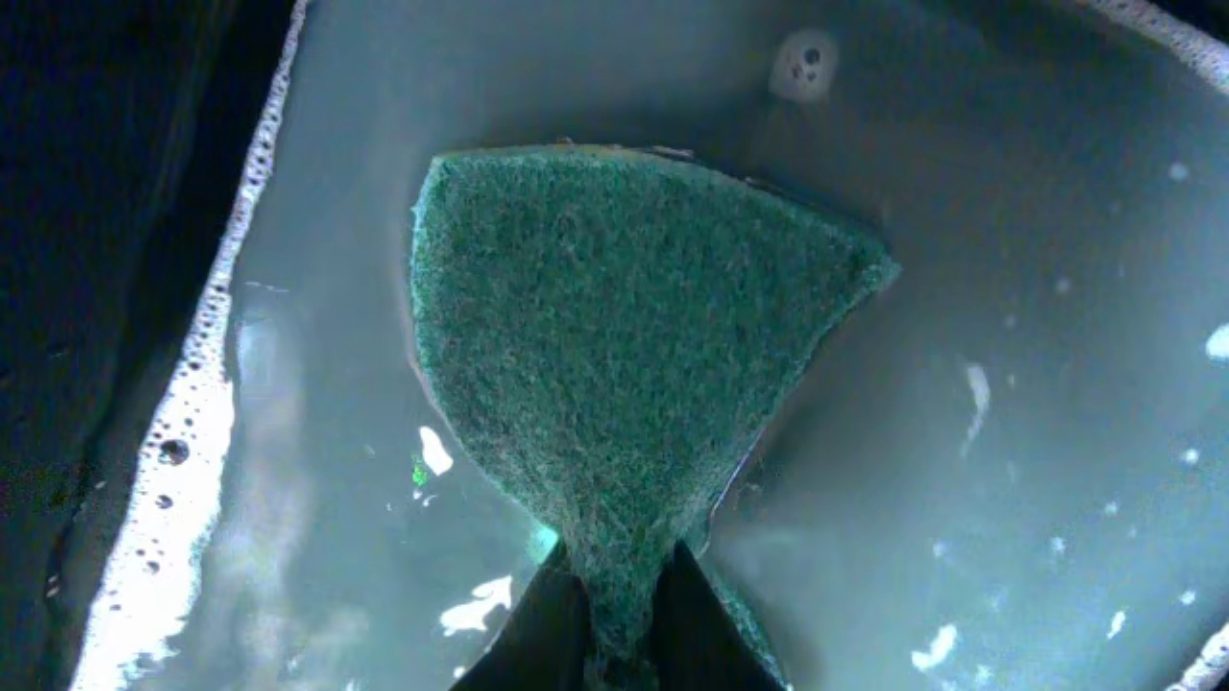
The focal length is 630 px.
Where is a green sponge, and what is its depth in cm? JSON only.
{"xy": [634, 290], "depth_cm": 8.6}
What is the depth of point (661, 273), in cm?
8.6
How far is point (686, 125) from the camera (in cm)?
8.6
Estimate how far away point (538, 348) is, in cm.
8.7
